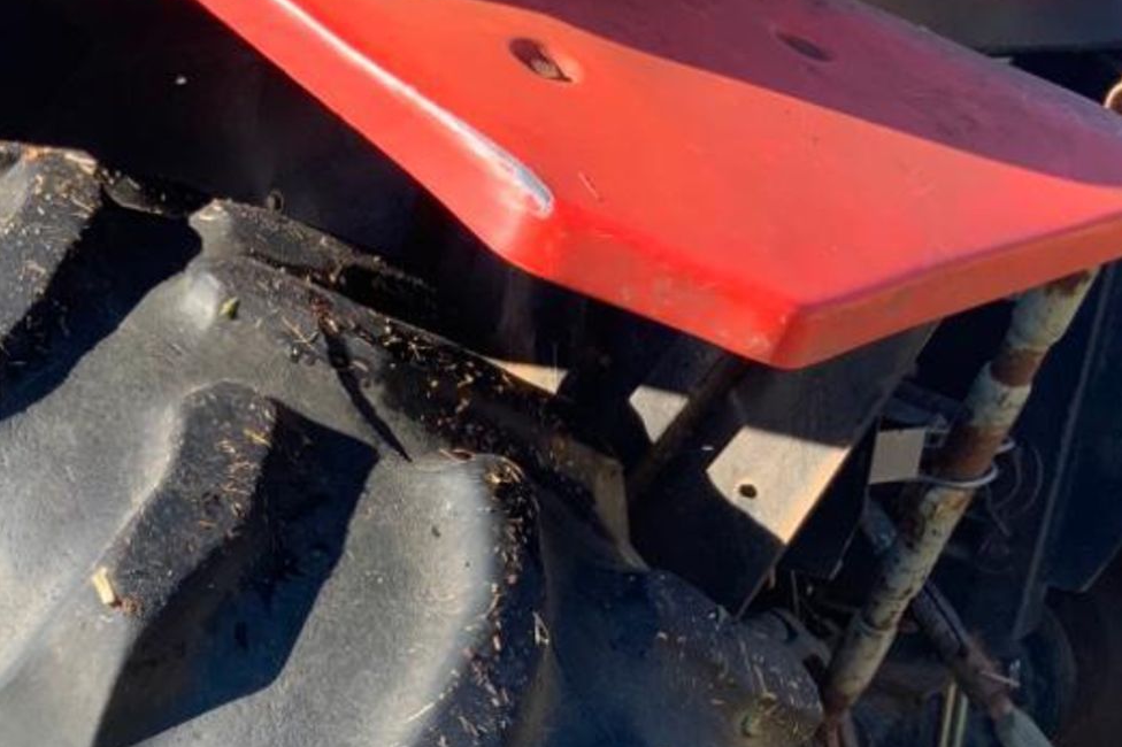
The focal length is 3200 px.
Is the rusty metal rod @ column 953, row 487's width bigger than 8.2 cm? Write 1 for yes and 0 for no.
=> 0
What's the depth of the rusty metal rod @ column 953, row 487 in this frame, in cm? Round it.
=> 240
